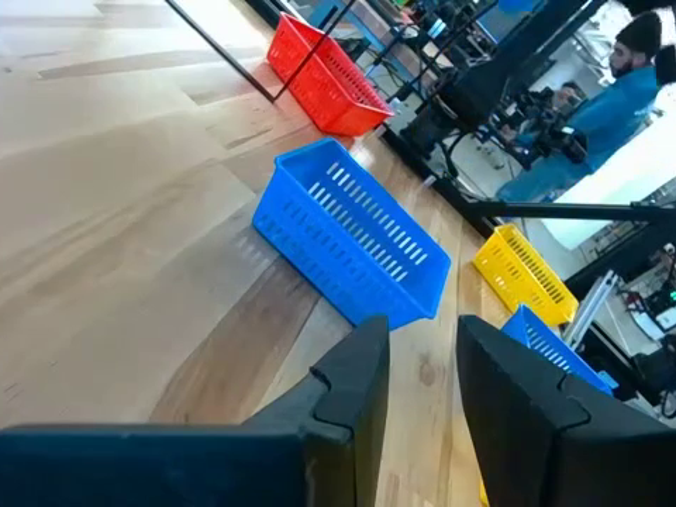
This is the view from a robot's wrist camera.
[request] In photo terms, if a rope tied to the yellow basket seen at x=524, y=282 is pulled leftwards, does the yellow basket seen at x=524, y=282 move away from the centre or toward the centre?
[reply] Toward the centre.
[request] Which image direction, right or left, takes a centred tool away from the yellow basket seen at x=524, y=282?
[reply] Left.
